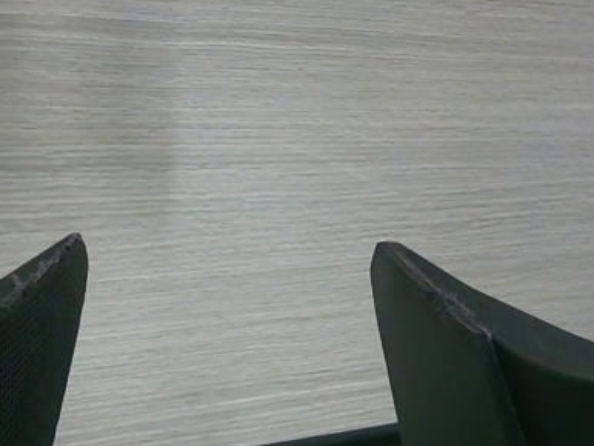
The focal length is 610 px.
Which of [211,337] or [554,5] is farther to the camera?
[554,5]

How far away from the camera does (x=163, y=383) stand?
322mm

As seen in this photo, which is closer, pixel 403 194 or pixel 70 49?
pixel 70 49

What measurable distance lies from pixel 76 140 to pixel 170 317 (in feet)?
0.338

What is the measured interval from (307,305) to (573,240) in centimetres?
19.4

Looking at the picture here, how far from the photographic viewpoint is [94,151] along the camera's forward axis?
0.282 meters

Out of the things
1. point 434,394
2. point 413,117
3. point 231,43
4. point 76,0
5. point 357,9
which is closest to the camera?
point 434,394

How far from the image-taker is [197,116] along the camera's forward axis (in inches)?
11.73

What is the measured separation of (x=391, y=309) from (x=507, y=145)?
0.275 metres

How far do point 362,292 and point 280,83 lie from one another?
0.131m

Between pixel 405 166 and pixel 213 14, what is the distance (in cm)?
14.0

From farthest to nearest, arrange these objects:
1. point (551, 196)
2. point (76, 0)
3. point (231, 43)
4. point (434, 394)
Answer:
point (551, 196), point (231, 43), point (76, 0), point (434, 394)

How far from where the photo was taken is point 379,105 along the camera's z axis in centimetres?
33.8

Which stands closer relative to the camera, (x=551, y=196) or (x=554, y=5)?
(x=554, y=5)

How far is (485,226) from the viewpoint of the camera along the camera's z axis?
38.5 centimetres

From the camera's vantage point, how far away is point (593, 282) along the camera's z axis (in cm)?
43.2

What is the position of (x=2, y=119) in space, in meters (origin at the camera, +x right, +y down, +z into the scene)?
(-0.134, -0.047, 0.262)

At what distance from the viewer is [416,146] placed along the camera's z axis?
35.3 centimetres

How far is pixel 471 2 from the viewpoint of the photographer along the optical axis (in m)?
0.348

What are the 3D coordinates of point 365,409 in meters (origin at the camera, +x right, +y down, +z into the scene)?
(0.040, 0.112, 0.377)

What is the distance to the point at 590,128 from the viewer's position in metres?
0.404

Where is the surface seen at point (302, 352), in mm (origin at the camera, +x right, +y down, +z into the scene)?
(2, 73, 352)

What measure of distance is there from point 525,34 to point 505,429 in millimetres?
338
